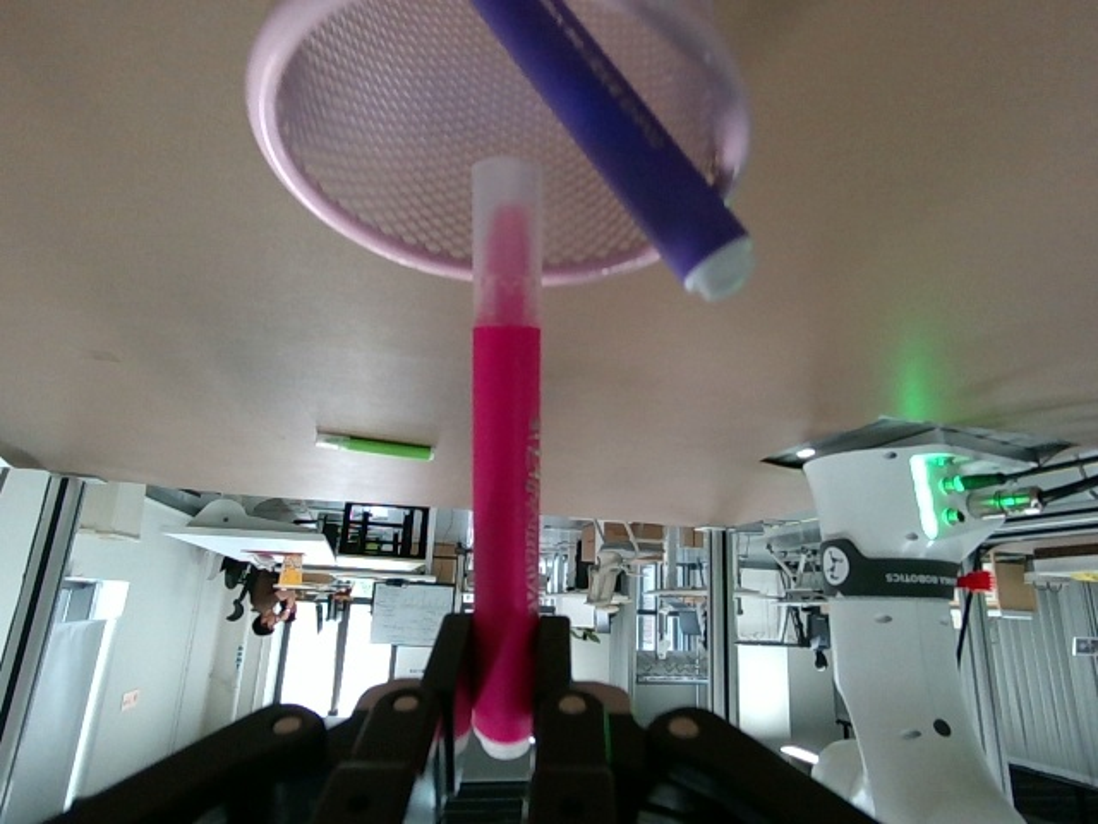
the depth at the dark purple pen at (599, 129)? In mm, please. about 119mm
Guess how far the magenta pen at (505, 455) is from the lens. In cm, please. about 14cm
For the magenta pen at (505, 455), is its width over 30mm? no
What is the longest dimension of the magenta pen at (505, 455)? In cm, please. about 13cm
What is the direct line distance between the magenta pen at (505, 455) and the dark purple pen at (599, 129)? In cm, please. about 7cm
